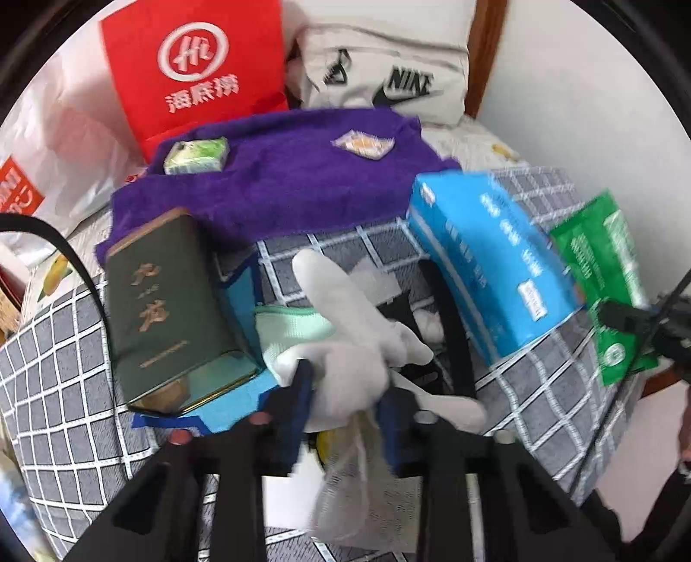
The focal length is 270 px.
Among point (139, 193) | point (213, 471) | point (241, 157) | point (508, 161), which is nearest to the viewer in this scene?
point (213, 471)

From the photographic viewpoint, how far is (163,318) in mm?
118

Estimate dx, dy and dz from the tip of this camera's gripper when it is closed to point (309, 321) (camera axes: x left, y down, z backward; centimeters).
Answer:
(2.1, -2.0, -5.0)

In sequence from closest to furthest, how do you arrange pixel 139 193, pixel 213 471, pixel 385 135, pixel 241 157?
1. pixel 213 471
2. pixel 139 193
3. pixel 241 157
4. pixel 385 135

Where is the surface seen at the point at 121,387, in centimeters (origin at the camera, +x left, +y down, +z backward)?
(11.9, 4.7, -10.1)

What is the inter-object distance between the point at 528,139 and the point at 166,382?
761mm

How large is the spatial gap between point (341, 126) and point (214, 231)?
252mm

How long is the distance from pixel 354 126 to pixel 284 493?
0.42 metres

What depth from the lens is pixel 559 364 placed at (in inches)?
6.91

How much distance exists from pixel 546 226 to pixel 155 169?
507 mm

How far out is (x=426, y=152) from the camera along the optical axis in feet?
0.87

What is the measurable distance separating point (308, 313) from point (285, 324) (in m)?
0.02

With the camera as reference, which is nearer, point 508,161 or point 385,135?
point 385,135

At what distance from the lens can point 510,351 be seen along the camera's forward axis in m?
0.15

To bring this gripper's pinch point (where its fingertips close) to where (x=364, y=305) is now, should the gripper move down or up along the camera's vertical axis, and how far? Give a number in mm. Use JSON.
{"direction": "up", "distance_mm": 32}

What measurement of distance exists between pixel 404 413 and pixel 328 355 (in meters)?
0.04

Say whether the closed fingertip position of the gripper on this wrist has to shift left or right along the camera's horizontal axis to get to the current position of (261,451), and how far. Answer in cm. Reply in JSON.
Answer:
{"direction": "left", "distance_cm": 2.3}

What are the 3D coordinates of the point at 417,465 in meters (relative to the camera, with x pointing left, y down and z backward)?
(-0.022, 0.048, -0.065)

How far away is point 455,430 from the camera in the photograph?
0.07 m

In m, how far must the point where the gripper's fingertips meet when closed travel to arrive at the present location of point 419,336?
0.07

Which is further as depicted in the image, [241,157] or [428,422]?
[241,157]

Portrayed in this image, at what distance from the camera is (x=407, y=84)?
296 mm

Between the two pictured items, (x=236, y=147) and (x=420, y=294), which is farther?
(x=236, y=147)

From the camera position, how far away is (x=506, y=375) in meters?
0.17

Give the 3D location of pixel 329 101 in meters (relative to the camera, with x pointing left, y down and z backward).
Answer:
(0.016, -0.285, -0.303)

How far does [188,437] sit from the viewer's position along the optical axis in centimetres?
6.5

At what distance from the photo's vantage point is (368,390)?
0.10 metres
